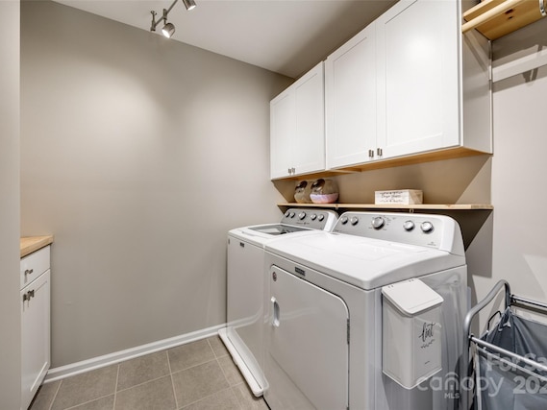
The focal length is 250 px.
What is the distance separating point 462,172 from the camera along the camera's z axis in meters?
1.39

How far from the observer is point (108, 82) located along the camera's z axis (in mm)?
1898

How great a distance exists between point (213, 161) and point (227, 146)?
0.20 m

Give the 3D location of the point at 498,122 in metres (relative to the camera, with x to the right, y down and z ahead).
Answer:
(1.14, -0.42, 1.24)

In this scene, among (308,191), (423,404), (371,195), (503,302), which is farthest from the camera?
(308,191)

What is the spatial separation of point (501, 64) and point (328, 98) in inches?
37.8

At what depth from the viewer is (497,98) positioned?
124 centimetres

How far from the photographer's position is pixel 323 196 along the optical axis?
220 centimetres

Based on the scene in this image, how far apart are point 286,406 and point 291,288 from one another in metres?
0.64

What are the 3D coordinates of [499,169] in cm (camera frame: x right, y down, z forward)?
(115, -18, 124)

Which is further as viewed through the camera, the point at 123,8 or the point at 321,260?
the point at 123,8

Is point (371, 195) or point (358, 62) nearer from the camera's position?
point (358, 62)

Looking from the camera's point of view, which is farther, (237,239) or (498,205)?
(237,239)

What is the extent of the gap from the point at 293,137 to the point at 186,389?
6.69 ft

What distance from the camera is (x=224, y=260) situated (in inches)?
93.3

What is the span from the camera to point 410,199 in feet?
4.82

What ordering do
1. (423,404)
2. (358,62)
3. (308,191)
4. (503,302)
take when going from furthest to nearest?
(308,191)
(358,62)
(503,302)
(423,404)

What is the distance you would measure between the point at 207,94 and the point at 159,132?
1.87 feet

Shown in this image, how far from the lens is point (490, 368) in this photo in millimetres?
911

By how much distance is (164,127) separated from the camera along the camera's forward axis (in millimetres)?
2101

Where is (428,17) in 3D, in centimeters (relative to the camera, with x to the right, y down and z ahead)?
(75, -91, 119)

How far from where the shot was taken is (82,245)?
1832 mm

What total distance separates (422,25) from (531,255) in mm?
1223
